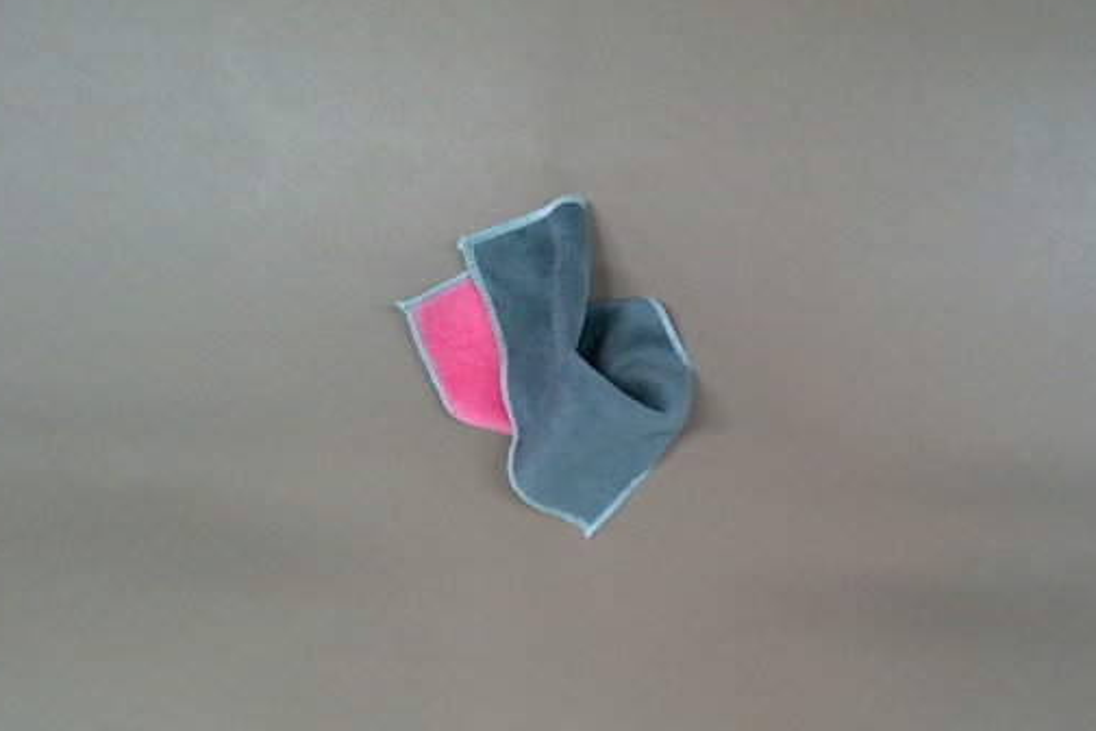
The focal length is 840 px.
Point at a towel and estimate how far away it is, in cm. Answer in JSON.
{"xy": [586, 381], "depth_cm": 53.5}
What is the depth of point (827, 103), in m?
0.518
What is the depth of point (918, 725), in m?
0.620
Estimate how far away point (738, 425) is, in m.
0.569
